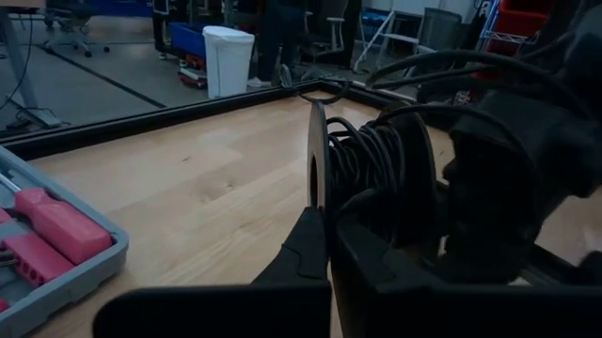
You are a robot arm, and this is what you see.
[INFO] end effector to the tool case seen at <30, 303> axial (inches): 0.9
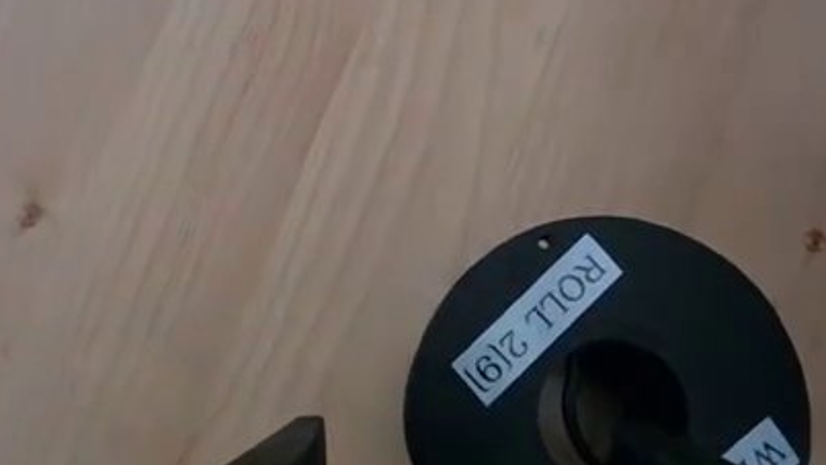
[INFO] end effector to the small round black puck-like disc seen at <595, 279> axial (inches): 0.4
